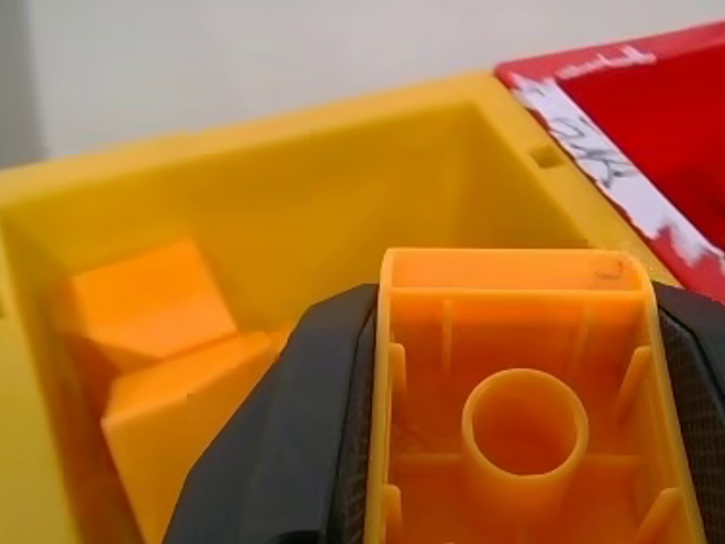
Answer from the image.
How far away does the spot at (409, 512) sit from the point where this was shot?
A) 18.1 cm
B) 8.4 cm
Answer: B)
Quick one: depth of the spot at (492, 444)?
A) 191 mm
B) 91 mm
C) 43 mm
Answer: B)
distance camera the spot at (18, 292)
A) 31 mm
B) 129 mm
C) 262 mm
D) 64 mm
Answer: B)
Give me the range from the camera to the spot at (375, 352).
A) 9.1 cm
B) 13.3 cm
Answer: A)
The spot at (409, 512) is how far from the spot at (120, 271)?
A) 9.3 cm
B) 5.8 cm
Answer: A)
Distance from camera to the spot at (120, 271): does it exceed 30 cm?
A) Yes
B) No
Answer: B)
